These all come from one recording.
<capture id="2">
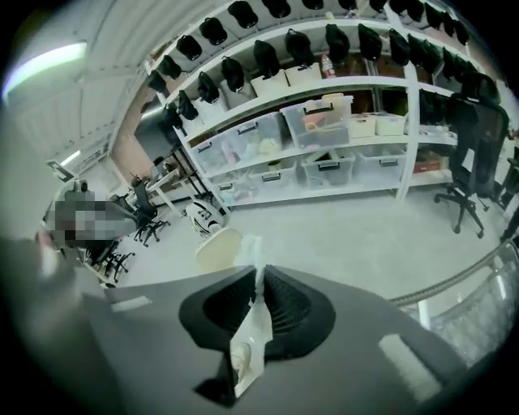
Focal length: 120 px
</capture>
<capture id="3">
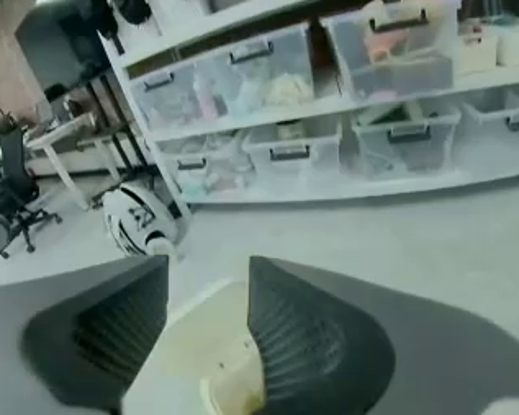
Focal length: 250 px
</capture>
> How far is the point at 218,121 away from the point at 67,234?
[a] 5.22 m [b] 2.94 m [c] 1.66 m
c
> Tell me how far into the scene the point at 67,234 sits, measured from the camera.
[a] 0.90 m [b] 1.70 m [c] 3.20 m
b
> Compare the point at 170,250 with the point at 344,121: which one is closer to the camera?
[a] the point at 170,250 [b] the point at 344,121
b
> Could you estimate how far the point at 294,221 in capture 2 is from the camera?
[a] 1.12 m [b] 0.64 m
a
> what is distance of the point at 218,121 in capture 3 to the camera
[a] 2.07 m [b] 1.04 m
b
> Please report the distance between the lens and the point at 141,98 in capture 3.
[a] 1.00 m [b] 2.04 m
a
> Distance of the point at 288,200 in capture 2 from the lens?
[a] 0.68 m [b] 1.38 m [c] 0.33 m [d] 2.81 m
b
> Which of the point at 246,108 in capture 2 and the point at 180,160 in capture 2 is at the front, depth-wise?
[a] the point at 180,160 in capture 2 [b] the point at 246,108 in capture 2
b
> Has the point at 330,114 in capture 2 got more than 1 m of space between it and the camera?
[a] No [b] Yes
a
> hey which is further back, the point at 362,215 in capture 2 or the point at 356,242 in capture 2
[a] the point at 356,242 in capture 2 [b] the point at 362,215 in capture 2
b
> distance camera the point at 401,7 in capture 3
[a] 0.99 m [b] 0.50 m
b
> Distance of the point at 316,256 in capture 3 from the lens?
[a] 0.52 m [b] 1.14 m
b
